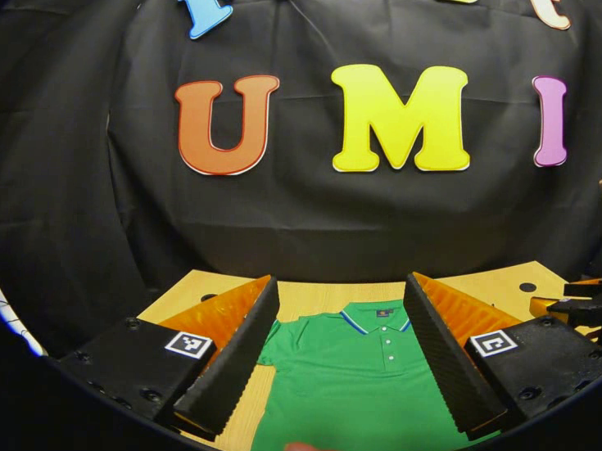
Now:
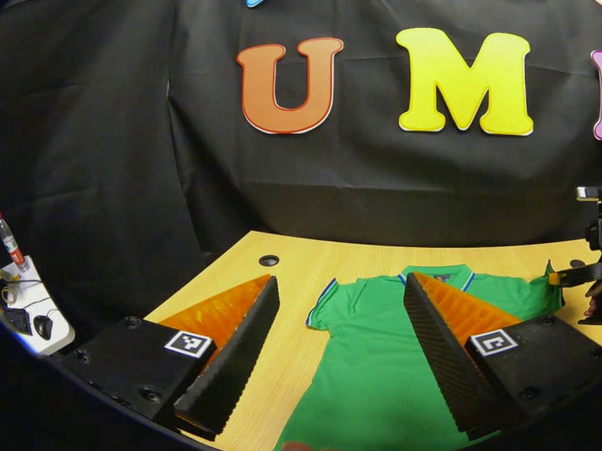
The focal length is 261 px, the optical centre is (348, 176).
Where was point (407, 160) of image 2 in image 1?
[342, 201]
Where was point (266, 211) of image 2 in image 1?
[205, 251]
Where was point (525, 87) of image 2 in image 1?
[461, 121]
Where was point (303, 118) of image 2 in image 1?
[238, 159]
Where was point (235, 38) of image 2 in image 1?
[175, 72]
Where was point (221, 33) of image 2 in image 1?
[162, 66]
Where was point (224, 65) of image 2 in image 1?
[163, 100]
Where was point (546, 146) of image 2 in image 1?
[484, 177]
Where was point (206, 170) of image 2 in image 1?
[144, 209]
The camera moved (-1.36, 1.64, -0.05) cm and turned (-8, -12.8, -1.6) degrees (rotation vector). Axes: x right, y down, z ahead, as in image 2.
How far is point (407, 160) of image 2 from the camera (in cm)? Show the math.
Match in image 1: (342, 201)
Lens distortion: small
With the camera's turn undone = (342, 201) rotated by (8, 12.8, 1.6) degrees = (401, 165)
Disparity in x = 401 - 407 = -6 px, too small to triangulate
Depth: about 44.3 cm
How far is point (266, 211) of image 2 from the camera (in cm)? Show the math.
Match in image 1: (205, 251)
Lens distortion: too large to triangulate
Depth: about 53.1 cm
